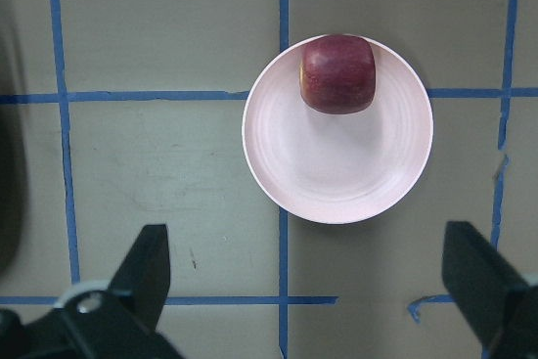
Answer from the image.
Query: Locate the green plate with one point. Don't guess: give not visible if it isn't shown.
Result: not visible
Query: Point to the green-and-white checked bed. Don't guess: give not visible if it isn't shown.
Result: not visible
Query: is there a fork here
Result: Nope
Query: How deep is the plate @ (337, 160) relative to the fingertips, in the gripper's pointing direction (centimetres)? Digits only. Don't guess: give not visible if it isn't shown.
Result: 33
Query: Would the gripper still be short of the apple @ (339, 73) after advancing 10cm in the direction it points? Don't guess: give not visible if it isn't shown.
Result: Yep
